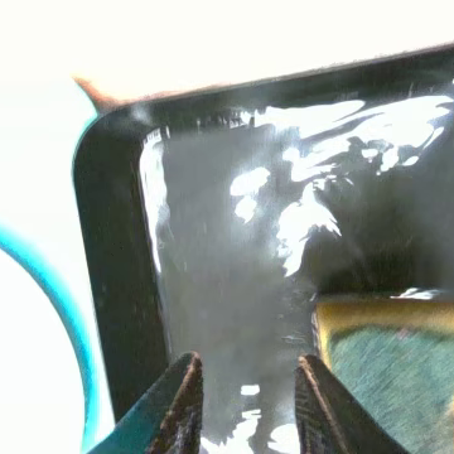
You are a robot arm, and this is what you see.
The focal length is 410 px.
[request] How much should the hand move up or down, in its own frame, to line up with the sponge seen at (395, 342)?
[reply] down 1.2 inches
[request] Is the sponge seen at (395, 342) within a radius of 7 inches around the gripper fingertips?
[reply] yes
